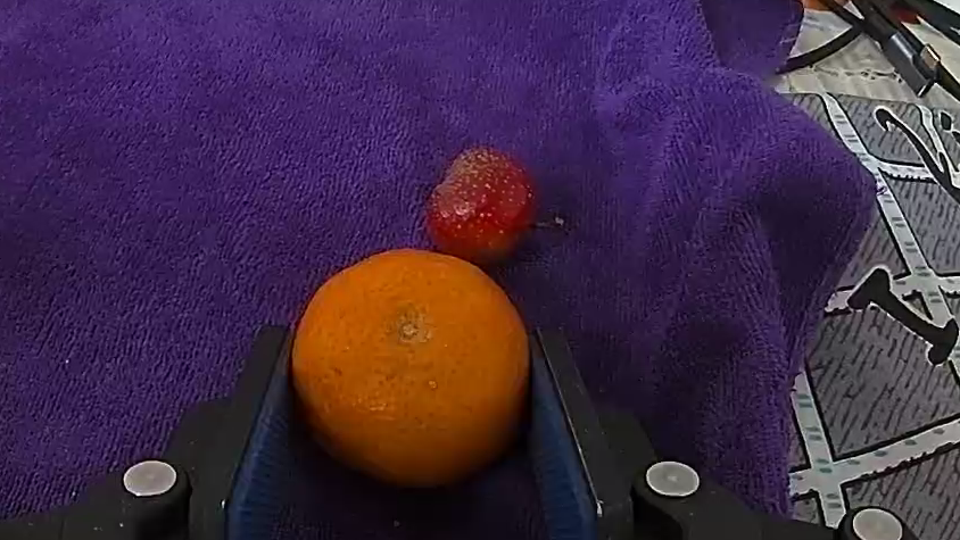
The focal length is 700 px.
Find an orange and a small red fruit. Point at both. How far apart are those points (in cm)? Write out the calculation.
Orange: at (412, 350), depth ≈ 10.1 cm
Small red fruit: at (482, 207), depth ≈ 13.4 cm
Gap in the image plane ≈ 2.4 cm
Depth gap = 13.4 - 10.1 = 3.3 cm
Straight-line distance = √(gap in the image plane² + depth gap²) = √(2.4² + 3.3²) = 4.1 cm
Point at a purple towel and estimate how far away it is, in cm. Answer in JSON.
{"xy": [109, 119], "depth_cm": 17.4}
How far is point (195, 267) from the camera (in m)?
0.143
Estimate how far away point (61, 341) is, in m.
0.131
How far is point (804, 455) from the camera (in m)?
0.116
